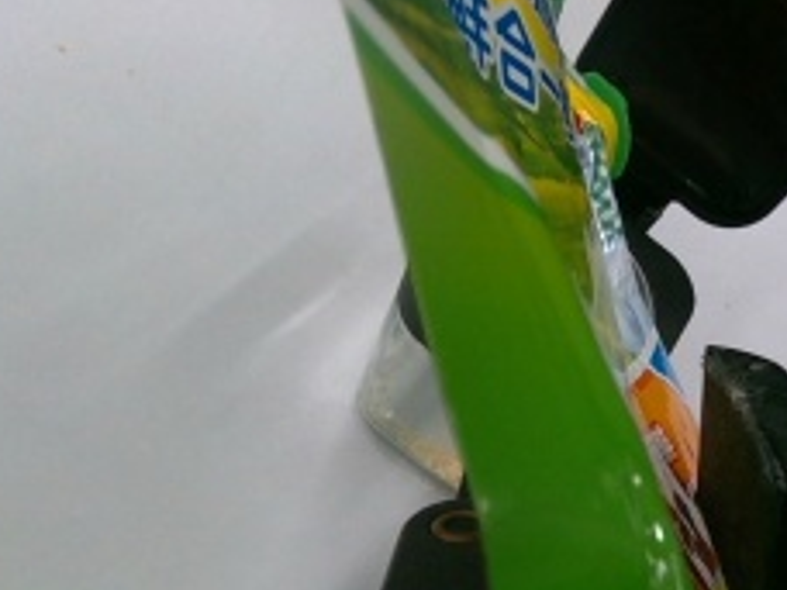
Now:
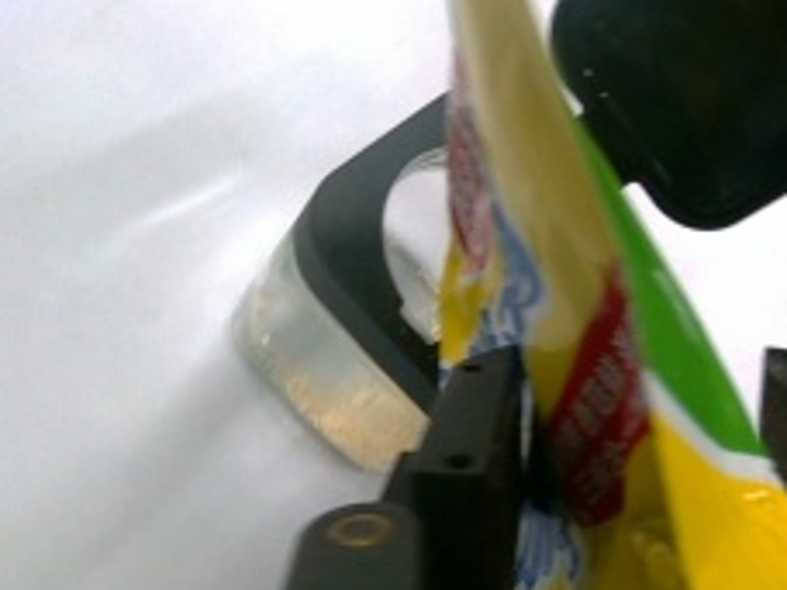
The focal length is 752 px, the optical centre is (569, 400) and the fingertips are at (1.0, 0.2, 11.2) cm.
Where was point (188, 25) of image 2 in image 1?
[279, 175]
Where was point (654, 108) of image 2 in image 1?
[671, 133]
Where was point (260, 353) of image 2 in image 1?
[385, 425]
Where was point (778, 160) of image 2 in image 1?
out of view
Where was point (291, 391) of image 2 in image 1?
[416, 451]
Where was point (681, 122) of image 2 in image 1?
[698, 138]
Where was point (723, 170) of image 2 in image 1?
[745, 169]
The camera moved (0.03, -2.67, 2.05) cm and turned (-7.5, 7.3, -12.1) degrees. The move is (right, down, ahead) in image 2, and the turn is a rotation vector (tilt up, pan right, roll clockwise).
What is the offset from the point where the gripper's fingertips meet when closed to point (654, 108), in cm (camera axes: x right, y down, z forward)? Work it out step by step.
Same point in image 1: (671, 133)
Lens distortion: small
With the camera's turn undone = (671, 133) rotated by (7.5, -7.3, 12.1) degrees = (644, 40)
Disparity in y = 40 - 108 = -68 px
Pixels from centre = 40 - 400 = -360 px
Depth = (focal length × move down - pixels from centre × move ahead) / disparity = (752 × (-2.67) - (-360) × 2.05) / (-68) = (-2007.84 - (-738)) / (-68) = -1269.84 / (-68) = 18.7 cm
Right of the camera = (x - centre x) × depth / focal length = (654 - 569) × 18.7 / 752 = 2.1 cm
Down from the camera = (y - centre y) × depth / focal length = (108 - 400) × 18.7 / 752 = -7.3 cm
Offset = (right, down, depth) - fingertips = (2.1, -7.3, 18.7) - (1.0, 0.2, 11.2) = (1.1, -7.5, 7.5) cm
Is that point where the fingertips would close? no
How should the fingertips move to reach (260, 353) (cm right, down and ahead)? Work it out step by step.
Same point in image 1: (385, 425)
Lens distortion: small
With the camera's turn undone = (385, 425) rotated by (7.5, -7.3, 12.1) degrees = (288, 274)
Disparity in y = 274 - 353 = -79 px
Pixels from centre = 274 - 400 = -126 px
Depth = (focal length × move down - pixels from centre × move ahead) / disparity = (752 × (-2.67) - (-126) × 2.05) / (-79) = (-2007.84 - (-258.3)) / (-79) = -1749.54 / (-79) = 22.1 cm
Right of the camera = (x - centre x) × depth / focal length = (260 - 569) × 22.1 / 752 = -9.1 cm
Down from the camera = (y - centre y) × depth / focal length = (353 - 400) × 22.1 / 752 = -1.4 cm
Offset = (right, down, depth) - fingertips = (-9.1, -1.4, 22.1) - (1.0, 0.2, 11.2) = (-10.1, -1.6, 10.9) cm
Is that point where the fingertips would close? no
